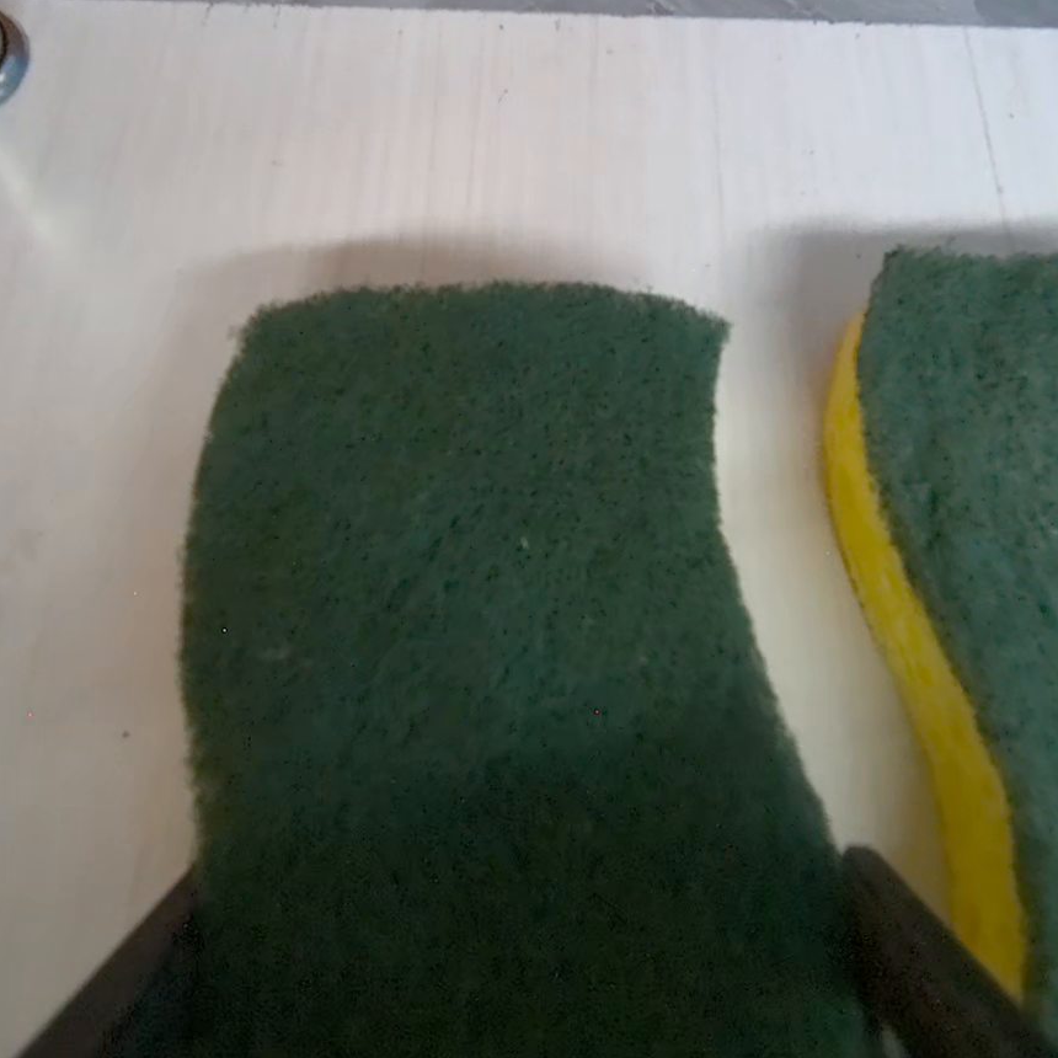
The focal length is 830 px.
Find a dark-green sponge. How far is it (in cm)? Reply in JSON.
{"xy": [522, 955], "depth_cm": 8.3}
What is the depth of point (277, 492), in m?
0.102
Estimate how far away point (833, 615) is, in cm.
13.0
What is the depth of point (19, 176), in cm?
16.0
